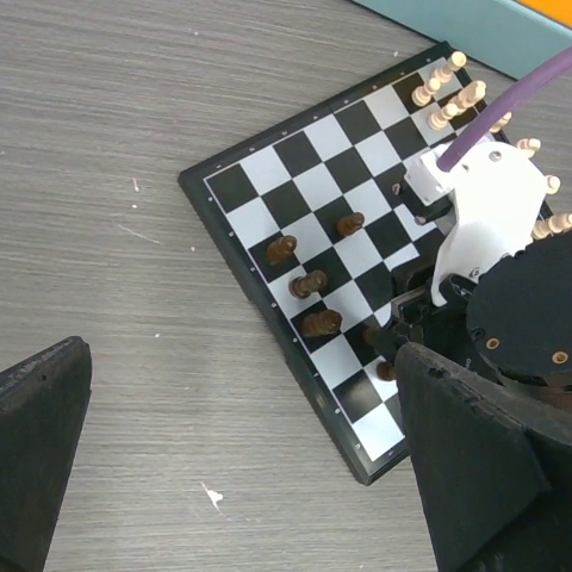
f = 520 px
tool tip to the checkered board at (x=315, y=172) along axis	26.1 cm
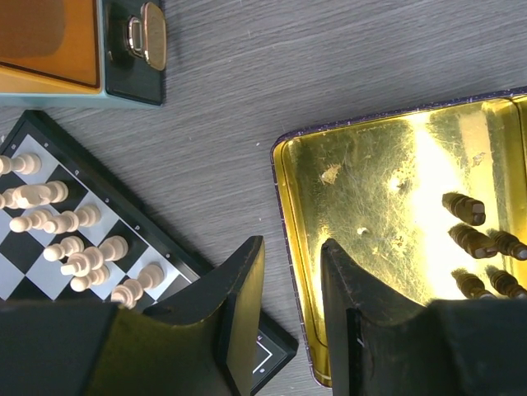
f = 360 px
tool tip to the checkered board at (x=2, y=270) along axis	6.3 cm
